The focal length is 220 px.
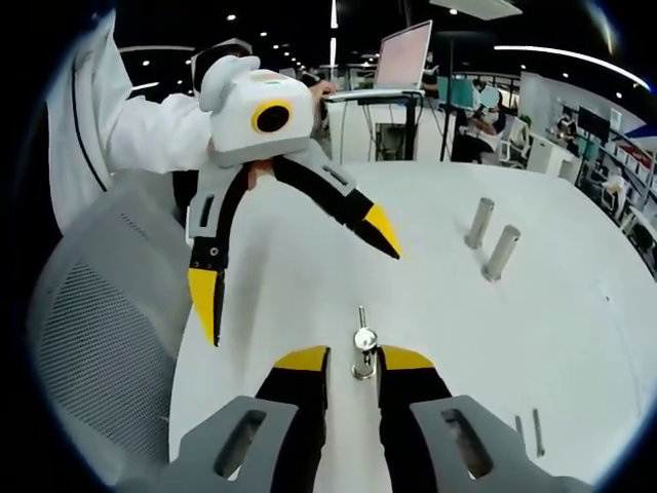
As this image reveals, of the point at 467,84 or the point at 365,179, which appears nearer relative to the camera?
the point at 365,179

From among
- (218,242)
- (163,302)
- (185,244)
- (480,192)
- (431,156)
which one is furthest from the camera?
(431,156)

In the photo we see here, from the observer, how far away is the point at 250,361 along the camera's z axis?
6.17 inches

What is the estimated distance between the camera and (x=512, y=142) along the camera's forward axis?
1.941 m

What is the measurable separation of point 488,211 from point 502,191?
25.3 centimetres

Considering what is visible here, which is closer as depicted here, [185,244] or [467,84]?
[185,244]

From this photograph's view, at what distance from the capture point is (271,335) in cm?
17.6

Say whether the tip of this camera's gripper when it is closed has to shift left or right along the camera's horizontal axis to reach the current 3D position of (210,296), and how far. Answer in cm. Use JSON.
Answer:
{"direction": "left", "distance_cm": 8.3}

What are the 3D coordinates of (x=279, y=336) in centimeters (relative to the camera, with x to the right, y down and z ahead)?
(-5.4, 7.5, 17.6)

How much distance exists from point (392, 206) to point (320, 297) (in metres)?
0.189

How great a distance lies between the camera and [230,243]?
0.912 ft

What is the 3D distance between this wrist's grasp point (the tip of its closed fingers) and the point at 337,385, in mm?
43

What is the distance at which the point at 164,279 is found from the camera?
19.3 centimetres

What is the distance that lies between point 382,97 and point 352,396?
1.987 ft

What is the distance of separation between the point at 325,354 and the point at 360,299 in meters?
0.104

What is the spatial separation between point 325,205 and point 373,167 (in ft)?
1.004

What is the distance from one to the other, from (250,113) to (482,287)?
10.15 inches

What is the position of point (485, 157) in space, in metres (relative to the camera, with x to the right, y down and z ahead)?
(1.520, -0.992, 1.793)

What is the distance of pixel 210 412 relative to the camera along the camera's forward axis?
116 mm

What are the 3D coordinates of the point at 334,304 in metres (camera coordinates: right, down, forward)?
(-0.007, 0.050, 0.199)

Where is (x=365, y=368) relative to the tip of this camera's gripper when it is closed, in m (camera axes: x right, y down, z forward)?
(0.013, 0.019, 0.009)

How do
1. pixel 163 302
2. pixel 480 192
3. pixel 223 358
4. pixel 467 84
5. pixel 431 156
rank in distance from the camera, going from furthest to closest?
pixel 431 156, pixel 467 84, pixel 480 192, pixel 163 302, pixel 223 358

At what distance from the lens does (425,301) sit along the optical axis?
193mm

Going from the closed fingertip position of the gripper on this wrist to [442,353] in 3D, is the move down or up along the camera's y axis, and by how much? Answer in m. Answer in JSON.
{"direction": "down", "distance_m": 0.023}

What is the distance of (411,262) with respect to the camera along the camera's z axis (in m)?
0.233

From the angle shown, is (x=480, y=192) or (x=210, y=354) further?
(x=480, y=192)

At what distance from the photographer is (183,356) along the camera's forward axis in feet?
0.499
